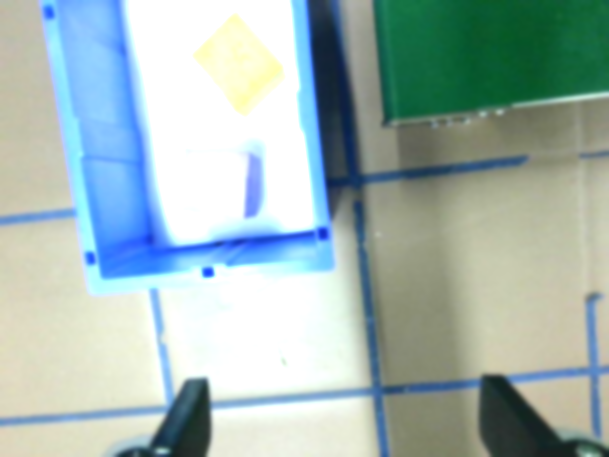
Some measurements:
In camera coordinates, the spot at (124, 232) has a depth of 405 mm.
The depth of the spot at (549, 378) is 486 mm.
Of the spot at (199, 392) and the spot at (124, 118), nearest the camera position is the spot at (199, 392).
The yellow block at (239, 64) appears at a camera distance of 379 mm.
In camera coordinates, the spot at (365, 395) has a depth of 502 mm.
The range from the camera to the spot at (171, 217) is 455 mm.
